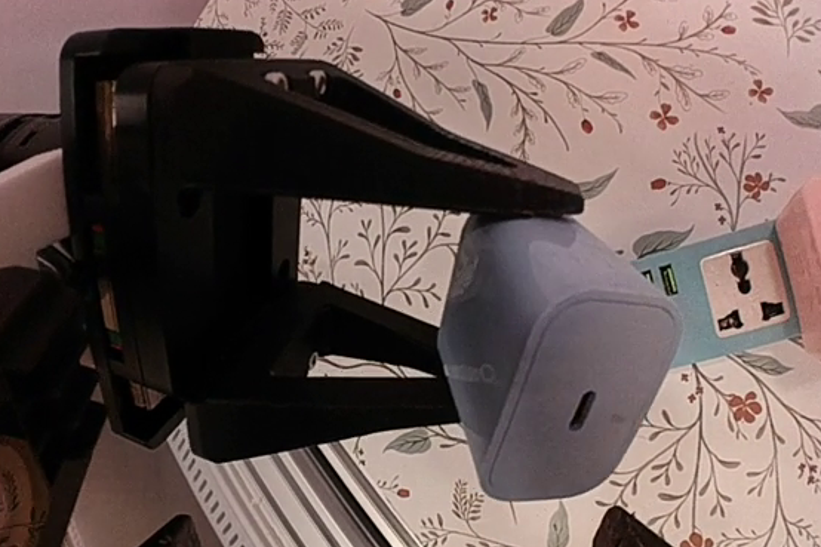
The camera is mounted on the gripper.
Input: If the robot turned its wrist camera as little as possible so that the teal power strip at (726, 316) just slipped out of view, would it turn left or right?
A: right
B: left
Output: B
Input: If something struck the blue power strip at (675, 272) on its right as seen in the photo, would the blue power strip at (675, 272) move toward the edge or the middle of the frame?
A: the middle
B: the edge
Output: A
Input: Relative to the teal power strip at (726, 316), does the pink socket cube at (820, 224) belong to the foreground or the background of the shot?
A: the foreground
B: the background
Output: A
Input: To protect a centred gripper from the teal power strip at (726, 316), on which side should a bumper pad go, left or right?
A: right
B: left
Output: A
Input: Would the blue power strip at (675, 272) sit on the left once the photo is rotated through 180 degrees?
A: yes
B: no
Output: A
Input: Which would a lidar pulse from the camera bounce back from sooner: the blue power strip at (675, 272) or the pink socket cube at (820, 224)?
A: the pink socket cube
B: the blue power strip
Output: A
